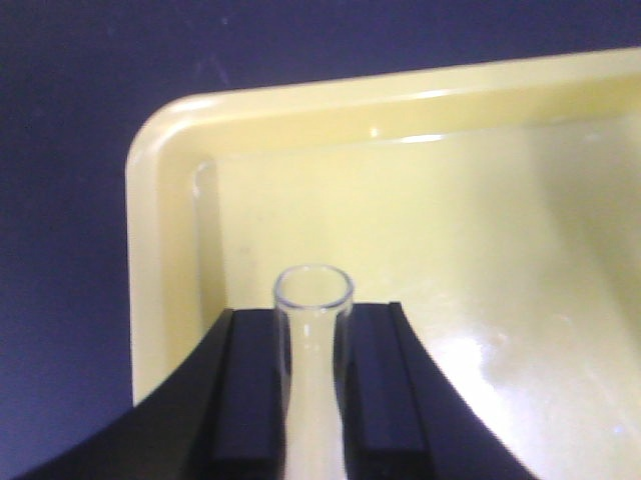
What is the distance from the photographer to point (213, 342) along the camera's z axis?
0.310 ft

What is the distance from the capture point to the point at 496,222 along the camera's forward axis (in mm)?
260

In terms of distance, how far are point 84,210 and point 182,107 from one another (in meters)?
0.075

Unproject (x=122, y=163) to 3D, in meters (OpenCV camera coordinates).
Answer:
(-0.099, -0.029, 0.262)

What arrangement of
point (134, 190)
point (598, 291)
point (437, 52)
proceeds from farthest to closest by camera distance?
point (437, 52), point (598, 291), point (134, 190)

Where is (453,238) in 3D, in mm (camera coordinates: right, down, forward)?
(74, 11, 258)

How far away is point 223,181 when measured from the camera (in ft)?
0.862

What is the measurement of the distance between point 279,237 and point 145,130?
84 mm

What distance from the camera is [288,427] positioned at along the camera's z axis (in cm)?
10.7

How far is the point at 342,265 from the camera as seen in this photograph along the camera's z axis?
0.253 metres

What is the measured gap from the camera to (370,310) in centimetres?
10.1

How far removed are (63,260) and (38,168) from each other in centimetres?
5.2

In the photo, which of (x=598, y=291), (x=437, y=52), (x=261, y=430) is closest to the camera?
(x=261, y=430)

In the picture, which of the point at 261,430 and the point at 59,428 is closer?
the point at 261,430

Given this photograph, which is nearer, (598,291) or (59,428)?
(59,428)

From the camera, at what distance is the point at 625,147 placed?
27.2 centimetres

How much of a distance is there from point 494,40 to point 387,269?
14.8 cm

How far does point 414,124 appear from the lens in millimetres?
261

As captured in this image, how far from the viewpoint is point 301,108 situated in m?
0.243

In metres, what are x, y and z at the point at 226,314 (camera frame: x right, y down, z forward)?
(-0.018, 0.021, 0.107)

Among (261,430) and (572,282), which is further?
(572,282)

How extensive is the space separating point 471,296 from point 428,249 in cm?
3.1

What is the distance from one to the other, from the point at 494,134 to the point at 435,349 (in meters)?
0.120
